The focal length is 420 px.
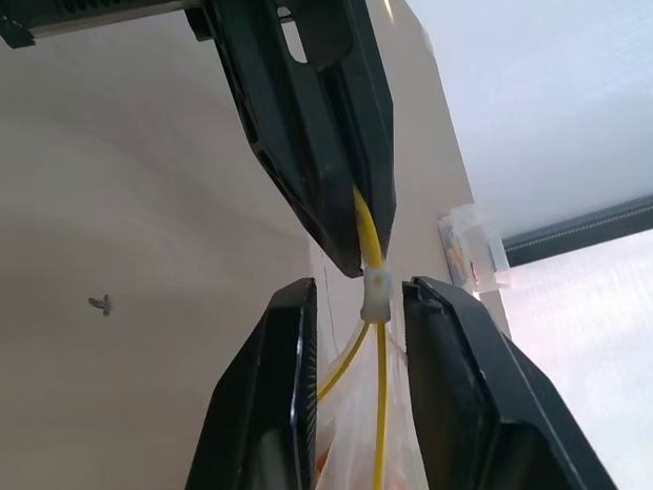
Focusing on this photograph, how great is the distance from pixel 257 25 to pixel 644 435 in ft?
2.710

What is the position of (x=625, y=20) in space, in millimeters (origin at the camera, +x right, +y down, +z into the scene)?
(564, -424, 784)

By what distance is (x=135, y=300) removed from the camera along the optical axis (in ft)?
0.434

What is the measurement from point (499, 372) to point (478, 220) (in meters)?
0.472

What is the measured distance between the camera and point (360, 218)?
0.095 metres

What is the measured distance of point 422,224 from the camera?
0.435 m

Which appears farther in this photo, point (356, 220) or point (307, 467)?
point (356, 220)

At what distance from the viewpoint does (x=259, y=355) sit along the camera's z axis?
0.069 meters

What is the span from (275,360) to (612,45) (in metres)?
0.997

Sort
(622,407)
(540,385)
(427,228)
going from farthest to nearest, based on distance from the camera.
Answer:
(622,407), (427,228), (540,385)

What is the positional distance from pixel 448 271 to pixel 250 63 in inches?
15.80

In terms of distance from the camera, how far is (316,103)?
8.8 centimetres

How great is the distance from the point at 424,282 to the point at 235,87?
5.6cm

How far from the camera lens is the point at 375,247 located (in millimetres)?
95

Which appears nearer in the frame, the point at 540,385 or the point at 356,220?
the point at 540,385

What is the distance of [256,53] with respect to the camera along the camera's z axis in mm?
84

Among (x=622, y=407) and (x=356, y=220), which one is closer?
(x=356, y=220)

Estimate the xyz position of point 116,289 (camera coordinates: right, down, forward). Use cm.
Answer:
(-6.6, 1.4, 12.9)

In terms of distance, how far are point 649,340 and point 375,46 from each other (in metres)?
0.824

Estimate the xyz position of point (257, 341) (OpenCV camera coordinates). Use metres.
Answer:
(-0.012, 0.017, 0.071)

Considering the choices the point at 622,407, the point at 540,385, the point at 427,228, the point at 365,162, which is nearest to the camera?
the point at 540,385

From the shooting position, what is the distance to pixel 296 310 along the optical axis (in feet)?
0.251

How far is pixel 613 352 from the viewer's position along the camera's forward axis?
2.348 ft
